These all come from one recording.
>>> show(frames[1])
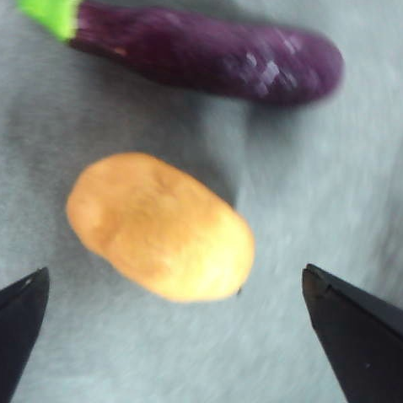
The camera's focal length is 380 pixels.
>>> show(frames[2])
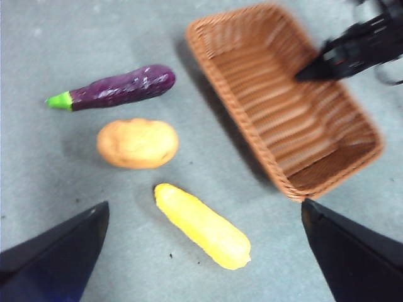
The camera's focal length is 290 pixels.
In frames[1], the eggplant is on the right.
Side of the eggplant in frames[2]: left.
